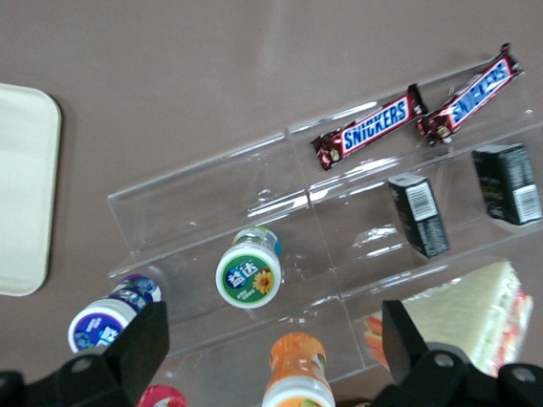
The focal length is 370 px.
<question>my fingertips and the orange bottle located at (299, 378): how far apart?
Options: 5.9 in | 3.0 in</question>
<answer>5.9 in</answer>
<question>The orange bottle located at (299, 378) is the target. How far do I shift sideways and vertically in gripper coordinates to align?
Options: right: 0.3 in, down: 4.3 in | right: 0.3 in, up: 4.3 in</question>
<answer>right: 0.3 in, down: 4.3 in</answer>
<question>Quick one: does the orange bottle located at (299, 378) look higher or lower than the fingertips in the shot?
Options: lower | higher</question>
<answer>lower</answer>
